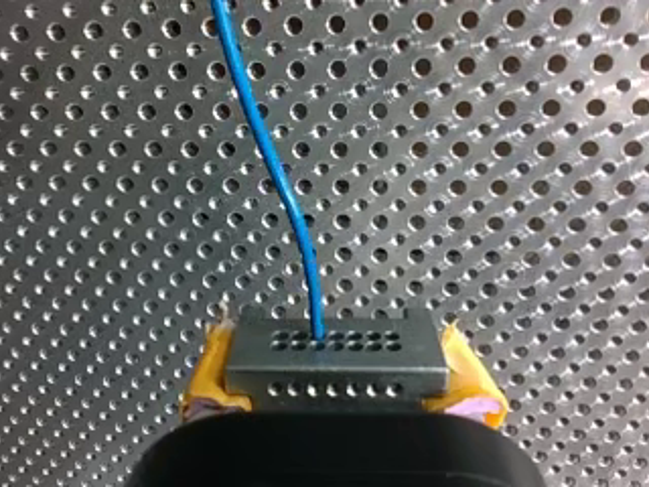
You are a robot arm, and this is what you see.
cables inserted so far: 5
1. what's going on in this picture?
a blue cable runs down to a grey block with small holes, flanked by yellow pieces, in front of a shiny perforated metal sheet.
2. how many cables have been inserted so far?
5 cables
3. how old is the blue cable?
i can't tell its age from a photo.
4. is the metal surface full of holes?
yes, it is
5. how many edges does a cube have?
12 edges
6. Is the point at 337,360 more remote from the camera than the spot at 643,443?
no
